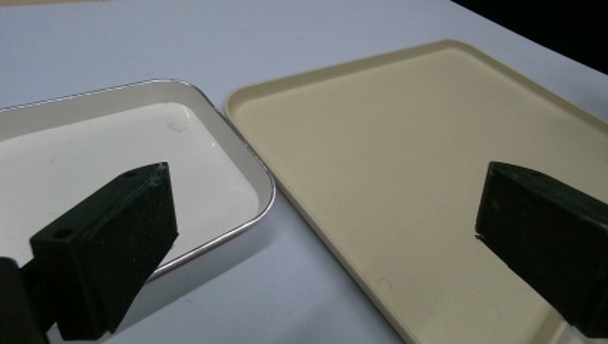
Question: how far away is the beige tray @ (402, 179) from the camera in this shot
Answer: About 240 millimeters

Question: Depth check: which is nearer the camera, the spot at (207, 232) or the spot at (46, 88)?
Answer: The spot at (207, 232)

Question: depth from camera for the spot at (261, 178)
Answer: About 204 millimeters

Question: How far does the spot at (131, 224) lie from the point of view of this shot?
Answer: About 71 millimeters

